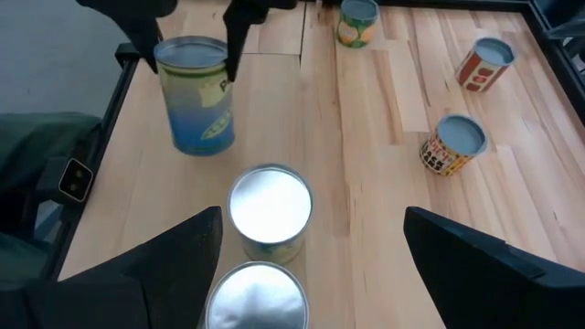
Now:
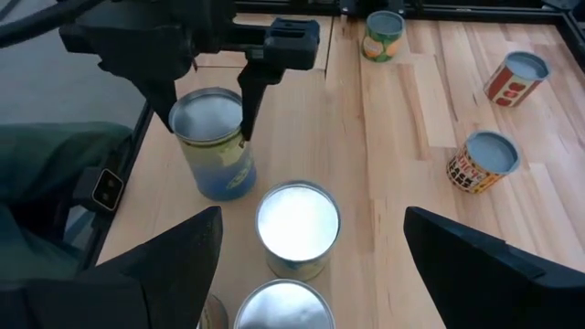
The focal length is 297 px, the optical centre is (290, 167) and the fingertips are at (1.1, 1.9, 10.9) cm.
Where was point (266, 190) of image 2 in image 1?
[240, 171]
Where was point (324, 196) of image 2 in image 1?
[297, 179]
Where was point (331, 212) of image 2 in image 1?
[304, 195]
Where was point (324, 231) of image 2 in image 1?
[297, 213]
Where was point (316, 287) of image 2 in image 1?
[292, 270]
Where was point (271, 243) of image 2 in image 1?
[243, 226]
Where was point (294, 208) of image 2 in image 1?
[268, 191]
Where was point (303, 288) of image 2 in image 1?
[279, 271]
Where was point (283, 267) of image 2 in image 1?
[257, 250]
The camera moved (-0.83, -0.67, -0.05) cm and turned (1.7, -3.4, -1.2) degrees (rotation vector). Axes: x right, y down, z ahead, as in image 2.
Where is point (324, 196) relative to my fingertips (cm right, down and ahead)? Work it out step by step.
Same point in image 1: (297, 179)
Lens distortion: small, but the parallax is too slight for a reliable depth
Depth by eye ≈ 24.6 cm
Right of the camera = (x - centre x) × depth / focal length = (324 - 290) × 24.6 / 297 = 2.8 cm
Down from the camera = (y - centre y) × depth / focal length = (196 - 167) × 24.6 / 297 = 2.4 cm
From the fingertips = (right, down, depth) - fingertips = (2.8, 2.4, 24.6) - (1.1, 1.9, 10.9) = (1.7, 0.5, 13.7) cm
Between the fingers? no
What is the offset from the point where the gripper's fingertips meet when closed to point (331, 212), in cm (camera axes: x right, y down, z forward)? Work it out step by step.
Same point in image 1: (304, 195)
Lens distortion: small
Without the rotation = (304, 195) rotated by (-1.7, 3.4, 1.2) degrees = (321, 205)
Parallax in x = 321 - 331 = -10 px
Pixels from centre = 321 - 290 = 31 px
Depth = (focal length × move right - pixels from centre × move ahead) / parallax = (297 × (-0.83) - 31 × (-0.05)) / (-10) = (-246.51 - (-1.55)) / (-10) = -244.96 / (-10) = 24.5 cm
Right of the camera = (x - centre x) × depth / focal length = (331 - 290) × 24.5 / 297 = 3.4 cm
Down from the camera = (y - centre y) × depth / focal length = (212 - 167) × 24.5 / 297 = 3.7 cm
From the fingertips = (right, down, depth) - fingertips = (3.4, 3.7, 24.5) - (1.1, 1.9, 10.9) = (2.3, 1.8, 13.6) cm
Between the fingers? no
